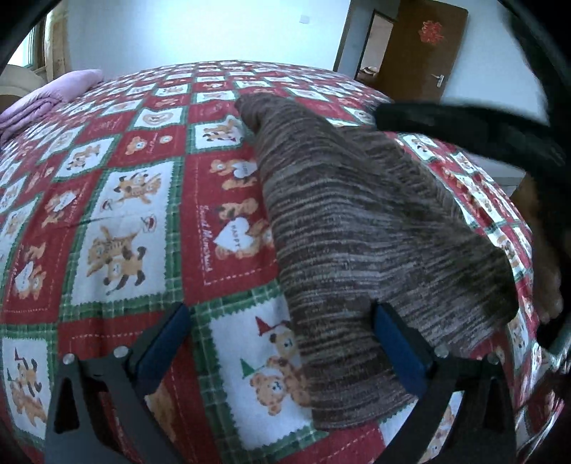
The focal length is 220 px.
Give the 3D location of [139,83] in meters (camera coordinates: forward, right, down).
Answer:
(0.445, -0.446, -0.508)

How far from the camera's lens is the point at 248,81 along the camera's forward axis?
45.4 centimetres

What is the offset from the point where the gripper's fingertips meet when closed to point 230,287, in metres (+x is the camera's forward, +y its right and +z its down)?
(-0.006, -0.028, -0.009)

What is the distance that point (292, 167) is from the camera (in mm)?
135

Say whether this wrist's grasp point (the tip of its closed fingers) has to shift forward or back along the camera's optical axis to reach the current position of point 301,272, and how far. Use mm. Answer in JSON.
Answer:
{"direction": "back", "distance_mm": 21}

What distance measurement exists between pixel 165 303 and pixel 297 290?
0.07 meters

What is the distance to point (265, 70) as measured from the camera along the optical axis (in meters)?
0.60

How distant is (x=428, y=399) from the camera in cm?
4.0

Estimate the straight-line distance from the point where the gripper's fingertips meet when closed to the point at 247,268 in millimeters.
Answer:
27

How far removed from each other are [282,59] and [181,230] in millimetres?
2215

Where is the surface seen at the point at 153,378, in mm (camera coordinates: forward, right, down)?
(62, -49, 53)

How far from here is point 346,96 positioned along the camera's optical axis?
48.0cm

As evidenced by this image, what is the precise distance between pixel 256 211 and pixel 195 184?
0.06 meters

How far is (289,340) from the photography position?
0.360ft

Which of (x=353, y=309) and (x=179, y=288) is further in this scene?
(x=179, y=288)

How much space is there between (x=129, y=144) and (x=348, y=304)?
0.30 meters

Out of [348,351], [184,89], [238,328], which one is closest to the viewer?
[348,351]

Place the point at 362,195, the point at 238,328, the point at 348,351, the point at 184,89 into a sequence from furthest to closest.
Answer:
1. the point at 184,89
2. the point at 362,195
3. the point at 238,328
4. the point at 348,351

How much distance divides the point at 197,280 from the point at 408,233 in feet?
0.48

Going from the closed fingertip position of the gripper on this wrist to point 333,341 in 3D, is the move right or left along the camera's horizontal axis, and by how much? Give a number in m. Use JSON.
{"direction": "right", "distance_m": 0.025}

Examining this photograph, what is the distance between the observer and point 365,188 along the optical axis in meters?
0.14

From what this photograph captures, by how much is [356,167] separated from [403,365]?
12.6 cm

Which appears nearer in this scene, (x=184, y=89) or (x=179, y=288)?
(x=179, y=288)

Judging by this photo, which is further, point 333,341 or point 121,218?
point 121,218

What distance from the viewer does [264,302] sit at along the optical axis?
12.2cm

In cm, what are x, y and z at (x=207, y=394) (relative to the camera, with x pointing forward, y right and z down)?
(8.5, -3.6, 7.5)

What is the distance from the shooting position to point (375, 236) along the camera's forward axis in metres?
0.12
